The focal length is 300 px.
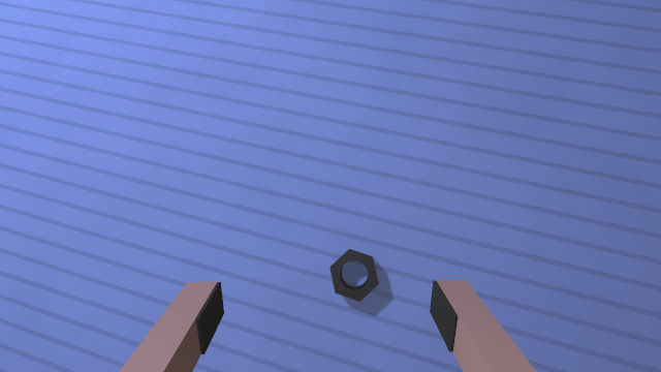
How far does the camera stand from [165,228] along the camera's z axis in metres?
0.21

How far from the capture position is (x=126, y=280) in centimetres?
20.3

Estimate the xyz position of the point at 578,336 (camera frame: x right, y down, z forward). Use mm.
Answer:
(138, 84, 168)

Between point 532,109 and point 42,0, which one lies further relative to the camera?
point 42,0

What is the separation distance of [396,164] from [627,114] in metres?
0.14

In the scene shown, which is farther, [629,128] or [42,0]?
[42,0]

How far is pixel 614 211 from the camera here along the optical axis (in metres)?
0.18

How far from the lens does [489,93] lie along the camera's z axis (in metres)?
0.20

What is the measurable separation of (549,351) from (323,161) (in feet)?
0.56

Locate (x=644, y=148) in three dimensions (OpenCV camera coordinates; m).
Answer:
(0.188, -0.023, 0.181)

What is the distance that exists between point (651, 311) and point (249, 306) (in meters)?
0.23

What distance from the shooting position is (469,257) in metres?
0.18

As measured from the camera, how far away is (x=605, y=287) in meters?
0.17

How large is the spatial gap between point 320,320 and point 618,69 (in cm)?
24.4

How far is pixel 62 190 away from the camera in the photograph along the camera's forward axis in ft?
0.72

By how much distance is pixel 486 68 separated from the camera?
20.0cm

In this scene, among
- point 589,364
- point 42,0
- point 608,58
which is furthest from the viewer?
point 42,0
